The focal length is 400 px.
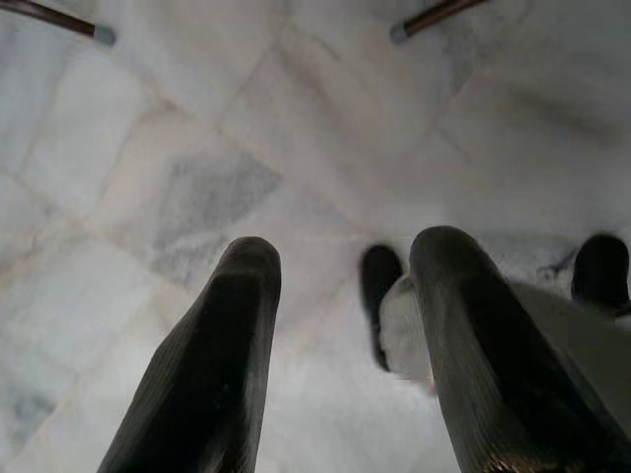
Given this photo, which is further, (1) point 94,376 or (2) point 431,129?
(1) point 94,376

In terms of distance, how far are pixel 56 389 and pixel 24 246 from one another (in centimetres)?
25.6

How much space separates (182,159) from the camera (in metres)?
0.649

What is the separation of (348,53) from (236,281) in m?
0.621

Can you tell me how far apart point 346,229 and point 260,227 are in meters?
0.138

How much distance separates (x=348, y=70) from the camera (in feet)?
2.026

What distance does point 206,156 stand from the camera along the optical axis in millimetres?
645

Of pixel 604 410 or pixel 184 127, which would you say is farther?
pixel 184 127

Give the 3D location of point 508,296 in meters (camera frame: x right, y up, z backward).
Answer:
(0.034, -0.011, -0.071)

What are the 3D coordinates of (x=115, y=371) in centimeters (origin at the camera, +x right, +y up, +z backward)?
(-34.4, -23.2, -67.9)

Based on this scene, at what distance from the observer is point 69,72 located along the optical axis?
25.88 inches

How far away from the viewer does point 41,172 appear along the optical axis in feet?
2.206

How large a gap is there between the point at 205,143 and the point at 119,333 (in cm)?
35.5

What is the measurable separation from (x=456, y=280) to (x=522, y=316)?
0.014 meters

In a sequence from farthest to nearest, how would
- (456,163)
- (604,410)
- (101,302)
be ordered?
1. (101,302)
2. (456,163)
3. (604,410)

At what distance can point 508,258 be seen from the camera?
2.020 feet

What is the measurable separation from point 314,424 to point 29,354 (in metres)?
0.512

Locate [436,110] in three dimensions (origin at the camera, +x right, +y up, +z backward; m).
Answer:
(0.186, 0.196, -0.609)

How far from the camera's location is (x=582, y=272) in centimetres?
60.0

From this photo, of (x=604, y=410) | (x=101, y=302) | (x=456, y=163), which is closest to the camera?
(x=604, y=410)

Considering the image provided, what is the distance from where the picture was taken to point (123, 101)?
65.2 cm

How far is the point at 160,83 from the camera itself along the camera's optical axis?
0.645 meters
